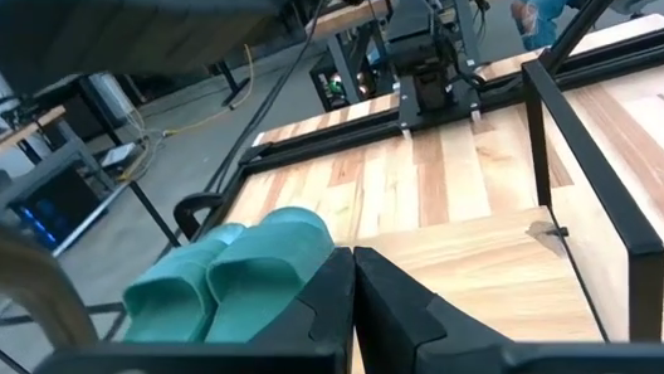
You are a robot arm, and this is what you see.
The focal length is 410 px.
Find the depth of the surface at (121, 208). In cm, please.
about 333.5 cm

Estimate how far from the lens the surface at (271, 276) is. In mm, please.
about 376 mm

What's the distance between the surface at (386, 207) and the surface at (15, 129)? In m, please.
about 3.623 m

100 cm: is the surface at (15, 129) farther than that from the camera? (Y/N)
Y

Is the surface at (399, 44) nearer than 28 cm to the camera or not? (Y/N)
N

